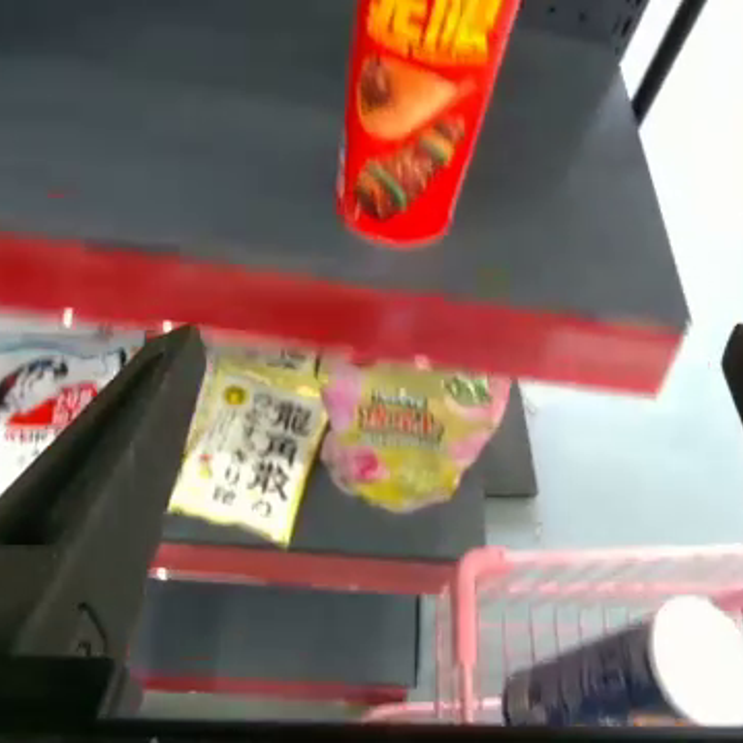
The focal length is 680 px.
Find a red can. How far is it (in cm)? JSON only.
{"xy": [411, 114], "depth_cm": 27.9}
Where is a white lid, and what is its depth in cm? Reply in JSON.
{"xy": [706, 663], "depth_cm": 37.6}
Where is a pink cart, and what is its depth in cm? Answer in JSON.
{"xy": [578, 568], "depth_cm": 47.9}
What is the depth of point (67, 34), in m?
0.41
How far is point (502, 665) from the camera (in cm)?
105.2
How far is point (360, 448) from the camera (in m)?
0.64
